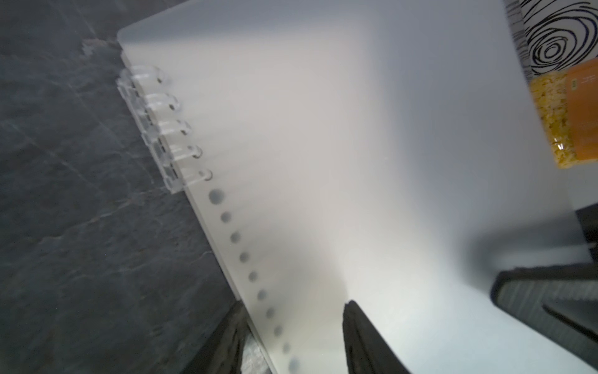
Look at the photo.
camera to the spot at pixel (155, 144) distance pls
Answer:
Approx. 3.4 inches.
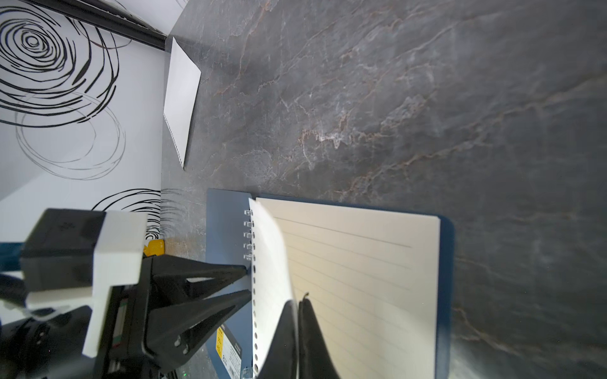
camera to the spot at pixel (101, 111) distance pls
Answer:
Approx. 21.7 inches.
